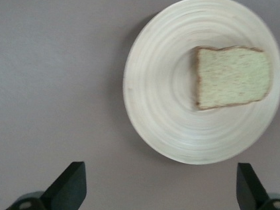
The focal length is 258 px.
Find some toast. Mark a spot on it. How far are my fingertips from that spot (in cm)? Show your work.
Where the fingertips would meet: at (161, 177), depth ≈ 16.4 cm
Toast: at (232, 77), depth ≈ 47.9 cm
Ahead = object depth - fingertip depth = 47.9 - 16.4 = 31.5 cm
Right of the fingertips ≈ 11.3 cm
Down from the fingertips ≈ -6.9 cm
Total distance = √(ahead² + right² + down²) = √(31.5² + 11.3² + (-6.9)²) = 34.2 cm
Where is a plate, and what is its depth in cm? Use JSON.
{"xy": [162, 91], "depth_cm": 46.8}
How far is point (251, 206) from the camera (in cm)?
11.7
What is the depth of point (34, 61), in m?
0.415
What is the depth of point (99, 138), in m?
0.461
